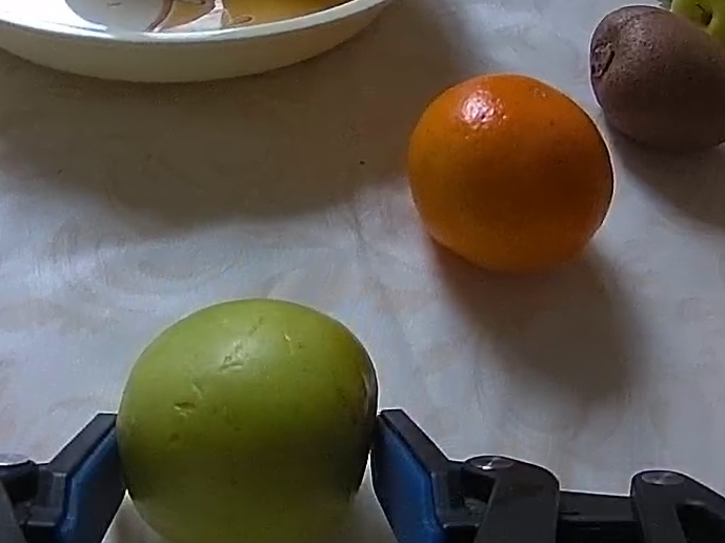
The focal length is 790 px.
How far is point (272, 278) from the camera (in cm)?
20.4
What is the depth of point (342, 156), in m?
0.234
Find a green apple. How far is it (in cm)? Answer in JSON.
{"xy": [247, 408], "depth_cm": 12.3}
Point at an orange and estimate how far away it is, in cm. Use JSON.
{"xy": [510, 166], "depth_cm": 18.6}
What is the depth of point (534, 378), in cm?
19.0
